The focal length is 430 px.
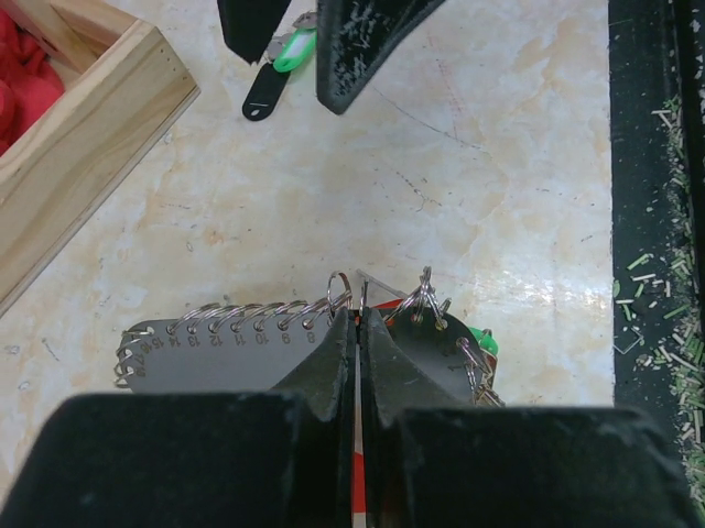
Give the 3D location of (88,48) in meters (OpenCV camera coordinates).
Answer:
(-0.194, -0.156, 0.307)

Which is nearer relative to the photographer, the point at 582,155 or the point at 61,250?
the point at 582,155

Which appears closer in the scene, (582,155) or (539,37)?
(582,155)

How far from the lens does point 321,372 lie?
9.1cm

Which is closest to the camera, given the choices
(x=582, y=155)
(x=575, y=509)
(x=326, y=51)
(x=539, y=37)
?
(x=575, y=509)

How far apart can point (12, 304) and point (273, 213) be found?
16.7 cm

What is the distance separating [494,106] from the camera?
24.3 cm

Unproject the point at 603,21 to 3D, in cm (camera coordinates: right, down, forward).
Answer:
(14.4, -14.4, 25.1)

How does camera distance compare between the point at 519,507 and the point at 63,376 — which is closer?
the point at 519,507

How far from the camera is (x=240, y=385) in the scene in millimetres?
166

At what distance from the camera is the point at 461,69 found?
25.7 centimetres

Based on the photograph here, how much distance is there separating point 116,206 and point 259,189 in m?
0.096

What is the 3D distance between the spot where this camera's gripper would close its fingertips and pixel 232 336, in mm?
53

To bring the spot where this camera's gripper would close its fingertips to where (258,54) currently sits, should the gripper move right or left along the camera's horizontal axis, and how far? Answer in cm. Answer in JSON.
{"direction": "left", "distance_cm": 3.7}

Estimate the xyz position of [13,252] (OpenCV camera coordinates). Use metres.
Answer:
(-0.195, -0.007, 0.241)

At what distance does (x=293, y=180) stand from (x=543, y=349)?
0.159 m

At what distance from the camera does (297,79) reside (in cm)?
27.9

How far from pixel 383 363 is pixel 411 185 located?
154mm

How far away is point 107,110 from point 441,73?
0.646ft

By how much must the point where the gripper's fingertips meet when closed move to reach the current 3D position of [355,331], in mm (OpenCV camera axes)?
(-2, 0, -25)

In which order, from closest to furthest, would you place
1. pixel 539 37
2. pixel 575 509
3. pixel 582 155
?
1. pixel 575 509
2. pixel 582 155
3. pixel 539 37

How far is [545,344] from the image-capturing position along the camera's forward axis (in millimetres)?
191

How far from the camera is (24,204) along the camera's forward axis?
0.233 m

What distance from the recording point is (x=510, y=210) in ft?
0.713

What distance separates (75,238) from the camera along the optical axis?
0.869 ft

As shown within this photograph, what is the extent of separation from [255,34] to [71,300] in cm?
19.4

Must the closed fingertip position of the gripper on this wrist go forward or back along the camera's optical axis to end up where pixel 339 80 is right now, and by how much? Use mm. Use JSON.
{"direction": "back", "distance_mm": 31}
